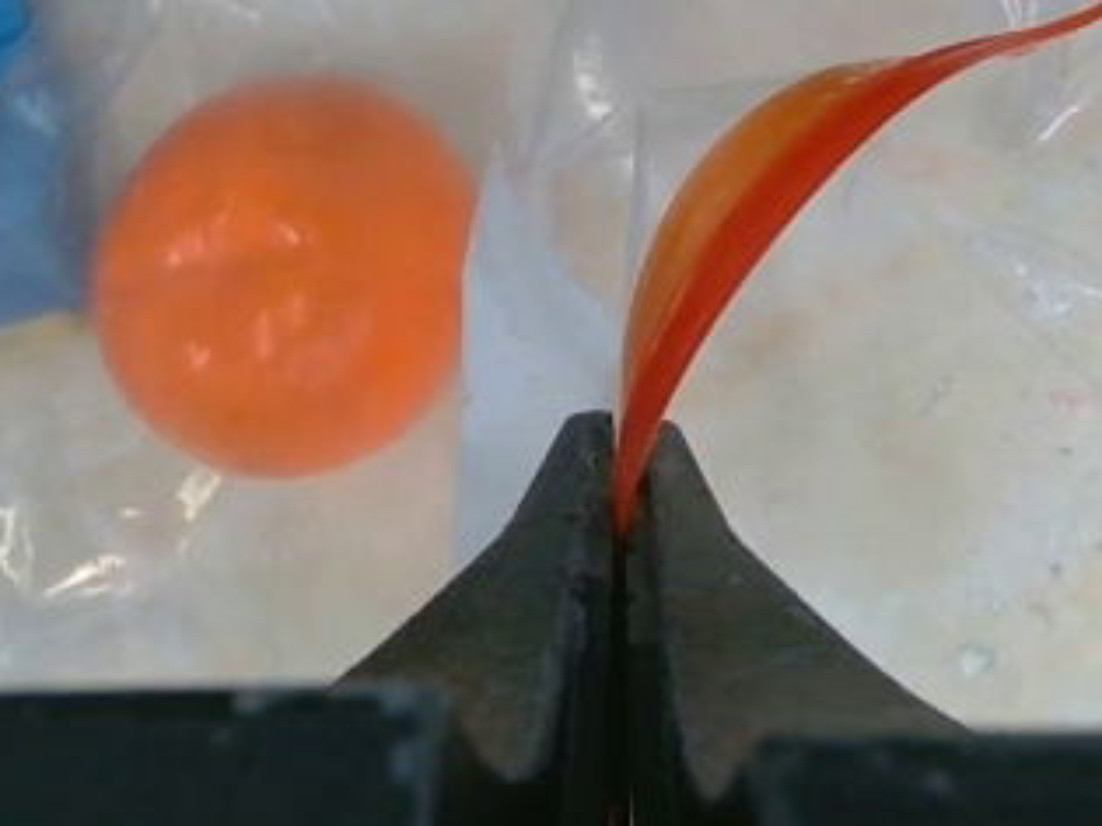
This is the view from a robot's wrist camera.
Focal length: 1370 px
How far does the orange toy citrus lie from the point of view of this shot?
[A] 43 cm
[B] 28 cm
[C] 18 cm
B
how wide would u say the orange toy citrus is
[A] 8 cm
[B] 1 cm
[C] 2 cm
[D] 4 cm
A
